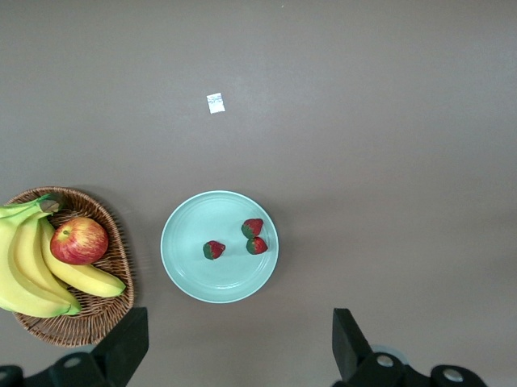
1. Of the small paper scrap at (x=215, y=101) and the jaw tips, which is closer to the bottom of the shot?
the jaw tips
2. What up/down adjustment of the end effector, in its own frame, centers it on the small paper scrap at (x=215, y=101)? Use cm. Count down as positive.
-18.7
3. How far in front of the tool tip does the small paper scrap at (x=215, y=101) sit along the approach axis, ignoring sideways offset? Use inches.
14.4
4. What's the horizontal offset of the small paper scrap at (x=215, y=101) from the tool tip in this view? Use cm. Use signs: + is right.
-6.5
